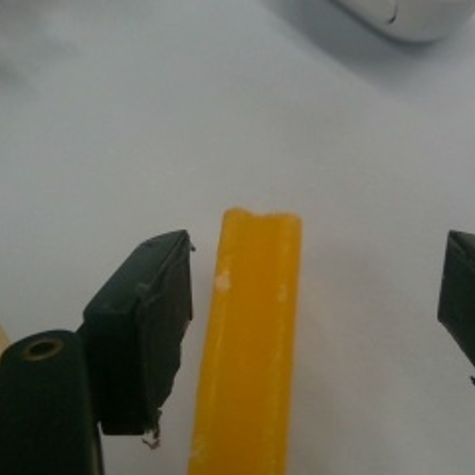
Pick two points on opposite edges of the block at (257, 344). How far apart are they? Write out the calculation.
Actual size ≈ 2.7 cm
Opposite edges: (207, 340), (294, 347)
Size in the image = √((294 − 207)² + (347 − 340)²) = 87 px
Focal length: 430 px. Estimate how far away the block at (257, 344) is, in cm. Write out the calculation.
Distance = focal length × actual size ÷ size in the image = 430 × 2.7 ÷ 87 = 13.3 cm
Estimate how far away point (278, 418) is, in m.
0.13
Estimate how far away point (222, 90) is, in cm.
25.9
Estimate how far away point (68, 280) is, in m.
0.22
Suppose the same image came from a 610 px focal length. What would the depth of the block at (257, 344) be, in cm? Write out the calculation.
Distance = focal length × actual size ÷ size in the image = 610 × 2.7 ÷ 87 = 18.9 cm
